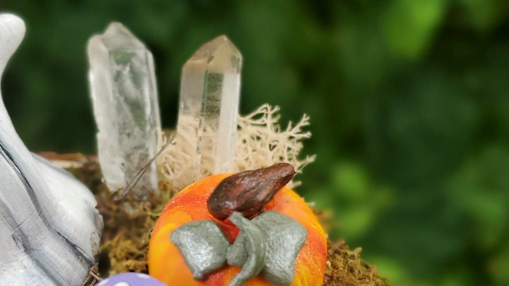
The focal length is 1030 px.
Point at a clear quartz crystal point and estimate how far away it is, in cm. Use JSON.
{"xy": [124, 109], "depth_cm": 19.2}
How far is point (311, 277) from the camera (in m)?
0.17
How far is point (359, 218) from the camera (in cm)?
25.7
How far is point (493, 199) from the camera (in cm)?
25.2
